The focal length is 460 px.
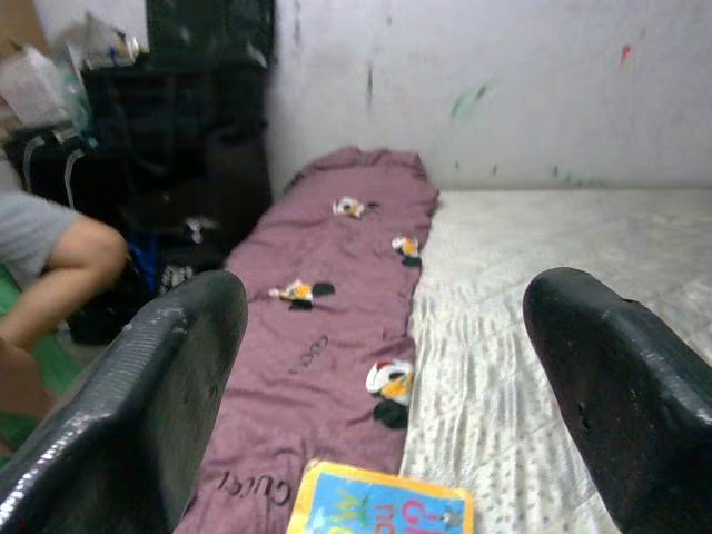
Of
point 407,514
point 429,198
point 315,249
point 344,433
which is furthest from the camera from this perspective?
point 429,198

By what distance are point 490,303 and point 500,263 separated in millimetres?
171

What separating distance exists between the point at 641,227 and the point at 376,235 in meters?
0.65

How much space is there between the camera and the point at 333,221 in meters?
1.22

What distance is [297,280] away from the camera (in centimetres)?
96.6

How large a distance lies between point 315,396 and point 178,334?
605mm

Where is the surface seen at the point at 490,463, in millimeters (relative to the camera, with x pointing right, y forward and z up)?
(158, 547, -237)

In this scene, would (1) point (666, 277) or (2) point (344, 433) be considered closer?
(2) point (344, 433)

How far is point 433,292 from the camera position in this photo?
2.994 feet

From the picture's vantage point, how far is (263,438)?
0.55 meters

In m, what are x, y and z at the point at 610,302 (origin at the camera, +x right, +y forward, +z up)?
(0.042, 0.076, -0.006)

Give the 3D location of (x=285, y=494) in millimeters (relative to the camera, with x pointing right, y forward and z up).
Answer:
(-79, 489, -245)

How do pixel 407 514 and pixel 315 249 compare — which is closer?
pixel 407 514

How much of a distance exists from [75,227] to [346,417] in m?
0.84

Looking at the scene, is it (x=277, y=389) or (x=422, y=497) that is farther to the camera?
(x=277, y=389)

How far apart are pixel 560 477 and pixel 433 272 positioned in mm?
524

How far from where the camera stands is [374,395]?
64.2 cm

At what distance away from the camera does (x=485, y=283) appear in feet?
3.04

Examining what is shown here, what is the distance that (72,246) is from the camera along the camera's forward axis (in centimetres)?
104.1

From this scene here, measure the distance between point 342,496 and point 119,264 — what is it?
0.88m

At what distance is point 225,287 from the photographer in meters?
0.09

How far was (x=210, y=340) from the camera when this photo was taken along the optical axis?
0.08 meters

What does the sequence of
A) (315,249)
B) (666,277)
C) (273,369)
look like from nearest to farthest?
(273,369)
(666,277)
(315,249)
